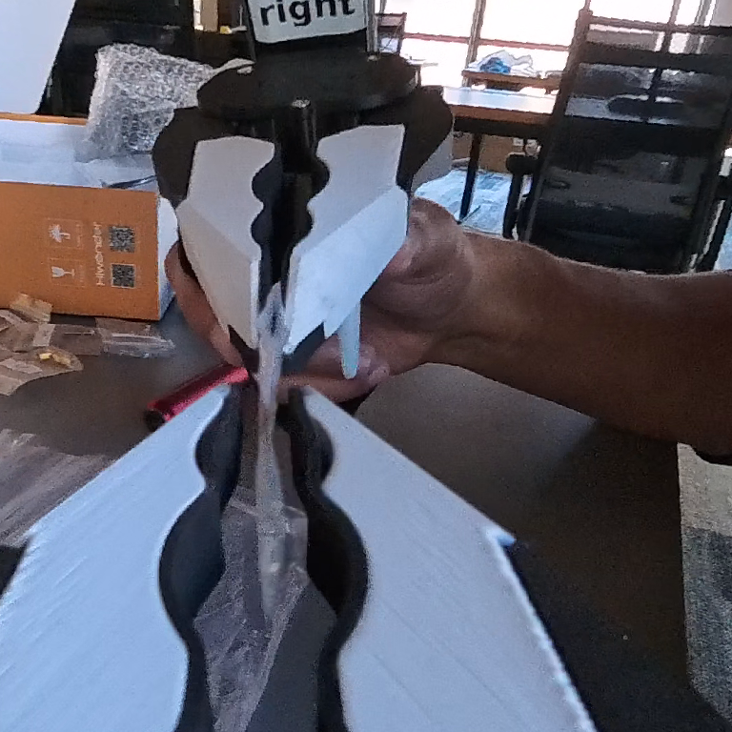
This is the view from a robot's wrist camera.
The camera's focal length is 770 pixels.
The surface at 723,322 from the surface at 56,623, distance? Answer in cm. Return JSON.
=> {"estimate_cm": 40.6}
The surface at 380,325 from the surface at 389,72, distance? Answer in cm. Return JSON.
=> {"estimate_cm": 9.8}
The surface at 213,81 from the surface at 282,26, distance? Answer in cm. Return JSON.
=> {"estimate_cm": 3.0}
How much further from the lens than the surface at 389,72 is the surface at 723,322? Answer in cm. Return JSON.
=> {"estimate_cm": 15.7}
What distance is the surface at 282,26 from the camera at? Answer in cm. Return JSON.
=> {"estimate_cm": 27.8}
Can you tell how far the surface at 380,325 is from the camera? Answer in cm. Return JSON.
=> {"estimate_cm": 32.4}
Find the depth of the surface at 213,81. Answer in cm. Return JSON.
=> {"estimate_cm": 27.3}
